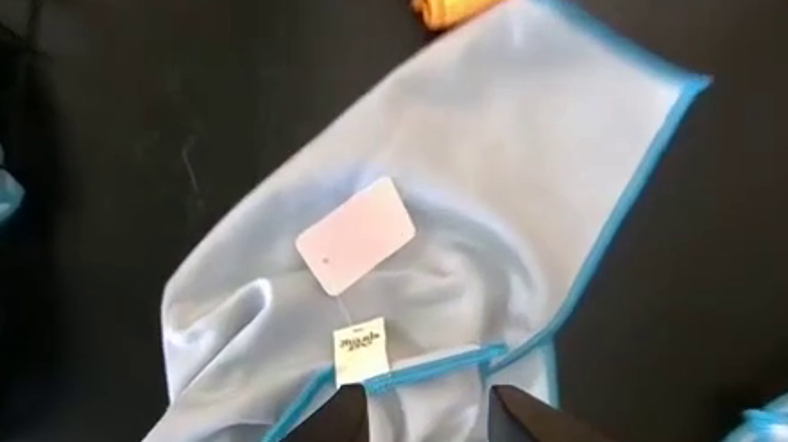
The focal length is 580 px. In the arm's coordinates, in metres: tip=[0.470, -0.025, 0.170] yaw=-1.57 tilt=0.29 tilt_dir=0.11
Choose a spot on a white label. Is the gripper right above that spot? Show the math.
White label: at (359, 340)
Spot straight below the gripper: (412, 325)
Offset right in the picture: about -0.026 m
Offset up in the picture: about -0.007 m
Picture right, in the arm's axes = (cos(yaw), sin(yaw)) = (cos(-1.57), sin(-1.57)) = (0.001, -1.000)
Picture up, in the arm's axes = (-sin(yaw), cos(yaw)) = (1.000, 0.001)
Move = offset right * picture right + offset up * picture up = -0.026 * (0.001, -1.000) + (-0.007) * (1.000, 0.001) = (-0.007, 0.026) m
Target = tip + move = (0.470, -0.025) + (-0.007, 0.026) = (0.463, 0.001) m
Length of the move = sqrt((-0.007)^2 + 0.026^2) = 0.027 m
Lined up (within 0.02 m)? 0.027 >= 0.02, so no
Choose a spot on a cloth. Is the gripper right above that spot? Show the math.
Cloth: at (513, 129)
Spot straight below the gripper: (412, 325)
Offset right in the picture: about 0.045 m
Offset up in the picture: about 0.090 m
Picture right, in the arm's axes = (cos(yaw), sin(yaw)) = (cos(-1.57), sin(-1.57)) = (0.001, -1.000)
Picture up, in the arm's axes = (-sin(yaw), cos(yaw)) = (1.000, 0.001)
Move = offset right * picture right + offset up * picture up = 0.045 * (0.001, -1.000) + 0.090 * (1.000, 0.001) = (0.090, -0.045) m
Target = tip + move = (0.470, -0.025) + (0.090, -0.045) = (0.560, -0.070) m
Length of the move = sqrt(0.090^2 + (-0.045)^2) = 0.101 m
Lined up (within 0.02 m)? 0.101 >= 0.02, so no
